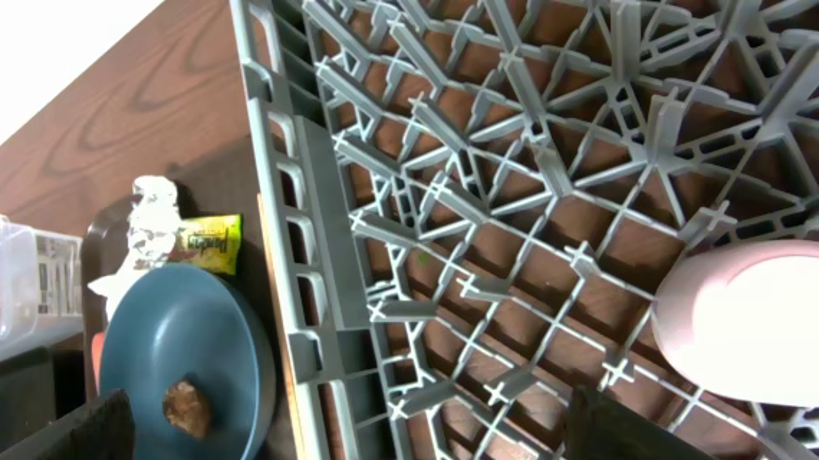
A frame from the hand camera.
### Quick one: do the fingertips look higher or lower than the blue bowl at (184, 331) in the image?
Lower

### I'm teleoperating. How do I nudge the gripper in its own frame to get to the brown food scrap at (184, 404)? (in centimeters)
15.4 centimeters left, 22.2 centimeters down and 25.0 centimeters forward

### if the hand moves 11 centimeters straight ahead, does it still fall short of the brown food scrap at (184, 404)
Yes

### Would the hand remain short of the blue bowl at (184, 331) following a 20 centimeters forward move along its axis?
Yes

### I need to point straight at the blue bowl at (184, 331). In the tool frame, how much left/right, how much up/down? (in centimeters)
16.8 centimeters left and 18.4 centimeters down

